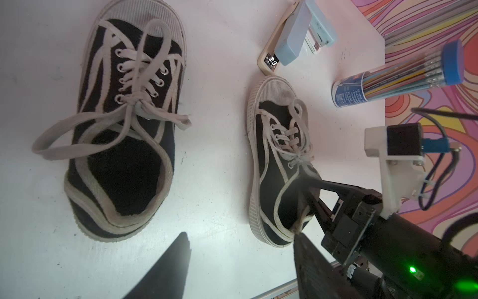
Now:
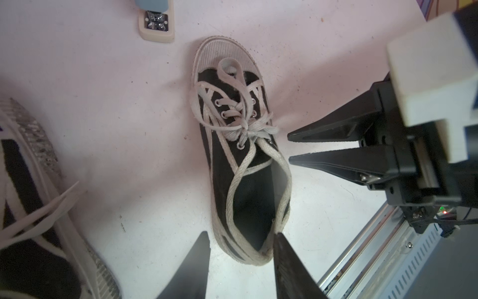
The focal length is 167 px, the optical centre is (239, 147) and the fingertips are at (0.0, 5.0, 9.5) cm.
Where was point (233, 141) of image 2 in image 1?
[285, 160]
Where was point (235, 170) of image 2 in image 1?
[286, 181]
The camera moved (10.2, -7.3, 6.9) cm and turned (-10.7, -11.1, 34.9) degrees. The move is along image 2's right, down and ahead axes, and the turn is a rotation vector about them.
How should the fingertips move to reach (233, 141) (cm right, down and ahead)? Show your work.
Match in image 1: (285, 160)
Lens distortion: small
Without the rotation = (285, 160) rotated by (10.7, 11.1, -34.9) degrees = (311, 89)
Shift in x = 311 - 233 = 78 px
Pixels from centre = 311 - 239 = 72 px
Depth = (focal length * move right - pixels from centre * move ahead) / shift = (167 * 10.2 - 72 * 6.9) / 78 = (1703.4 - 496.8) / 78 = 1206.6 / 78 = 15.5 cm
Right of the camera = (x - centre x) * depth / focal length = (233 - 239) * 15.5 / 167 = -0.6 cm
Down from the camera = (y - centre y) * depth / focal length = (141 - 147) * 15.5 / 167 = -0.6 cm
From the fingertips = (right, down, depth) - fingertips = (-0.6, -0.6, 15.5) - (0.0, 5.0, 9.5) = (-0.6, -5.6, 6.0) cm
Between the fingers? no
